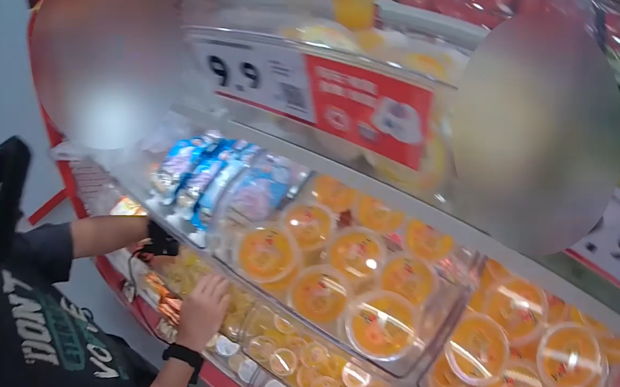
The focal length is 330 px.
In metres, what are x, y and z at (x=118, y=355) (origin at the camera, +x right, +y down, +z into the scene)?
(-0.364, 0.293, 0.489)

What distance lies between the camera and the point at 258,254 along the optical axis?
36.4 centimetres

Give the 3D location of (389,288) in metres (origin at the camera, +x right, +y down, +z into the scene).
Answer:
(0.093, 0.109, 0.366)

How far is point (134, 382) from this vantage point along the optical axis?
18.51 inches

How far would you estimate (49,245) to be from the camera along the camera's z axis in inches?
16.68

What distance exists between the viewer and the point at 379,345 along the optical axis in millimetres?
289

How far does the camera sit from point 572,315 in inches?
10.91

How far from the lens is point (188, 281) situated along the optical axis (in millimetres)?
594

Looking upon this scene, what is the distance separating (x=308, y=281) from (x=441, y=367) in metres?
0.18

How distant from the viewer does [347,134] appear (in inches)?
7.71

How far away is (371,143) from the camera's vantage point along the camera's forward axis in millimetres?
189

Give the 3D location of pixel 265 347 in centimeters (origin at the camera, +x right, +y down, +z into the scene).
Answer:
(-7.6, 25.8, 51.2)

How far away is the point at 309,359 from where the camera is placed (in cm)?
50.5
